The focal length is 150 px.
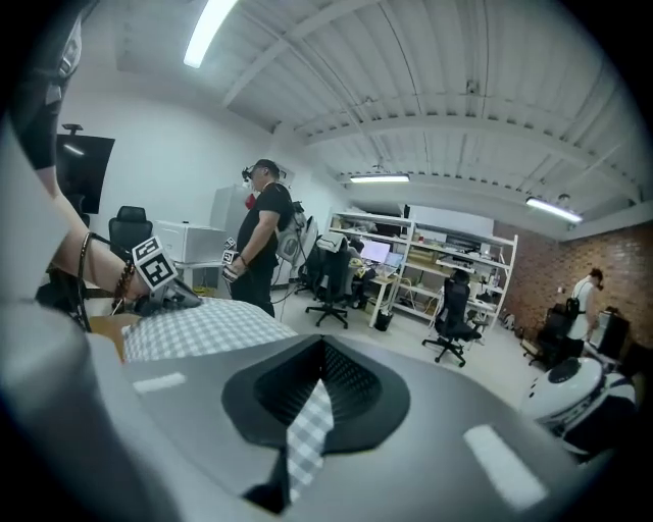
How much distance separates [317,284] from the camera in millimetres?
2191

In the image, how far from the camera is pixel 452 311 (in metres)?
1.656

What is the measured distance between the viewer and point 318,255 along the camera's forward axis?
2190mm
